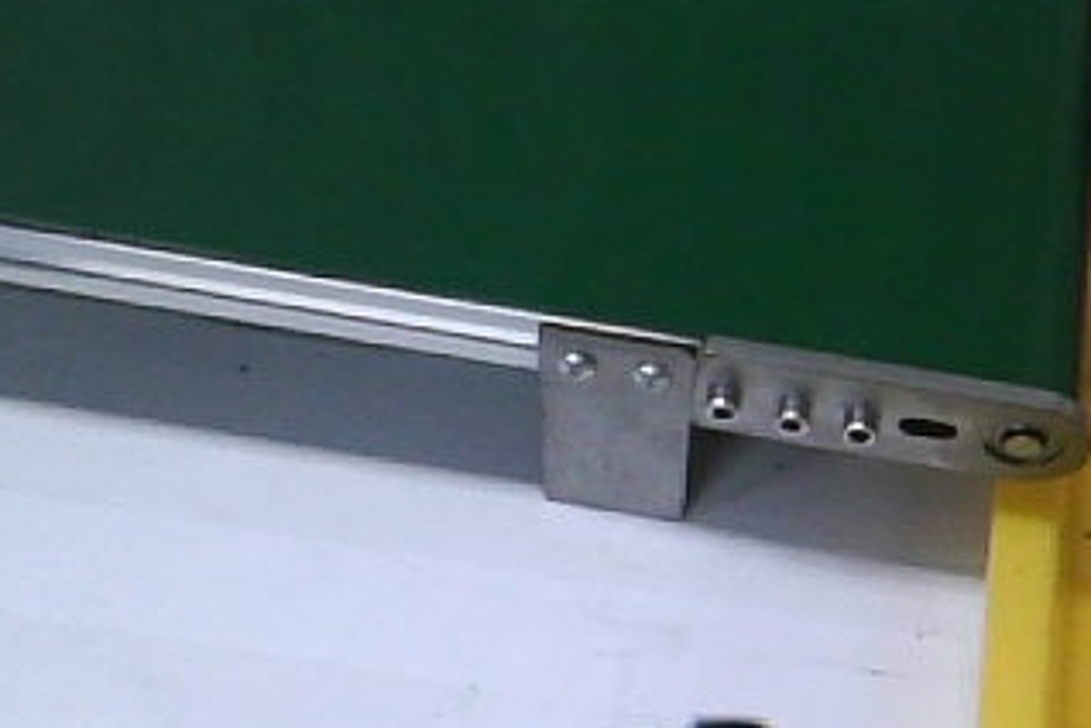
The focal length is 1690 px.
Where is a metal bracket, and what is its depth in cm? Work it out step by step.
Position in the image: (615, 389)
Edges: (544, 416), (692, 426)
Size in the image = sqrt((692 - 544)**2 + (426 - 416)**2) = 148 px
Actual size ~ 3.3 cm
Depth = focal length * actual size / size in the image = 1690 * 3.3 / 148 = 37.7 cm
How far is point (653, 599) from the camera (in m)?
0.388
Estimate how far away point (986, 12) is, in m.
0.395
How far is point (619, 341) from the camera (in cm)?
34.5
